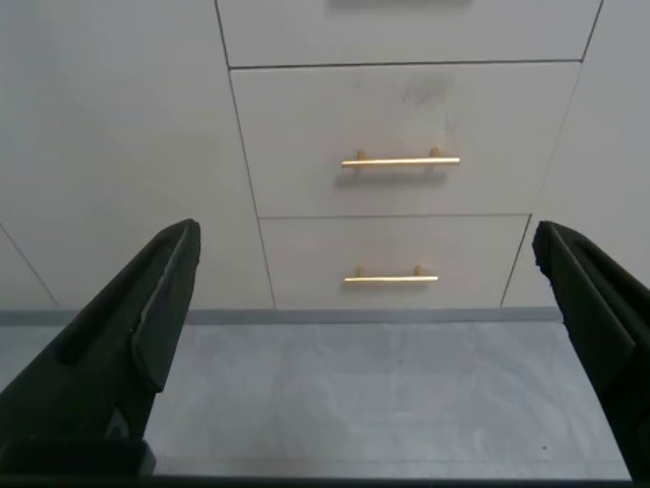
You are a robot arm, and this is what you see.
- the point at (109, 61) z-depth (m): 0.510
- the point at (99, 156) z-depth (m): 0.602
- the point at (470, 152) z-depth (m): 0.585
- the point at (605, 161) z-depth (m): 0.593
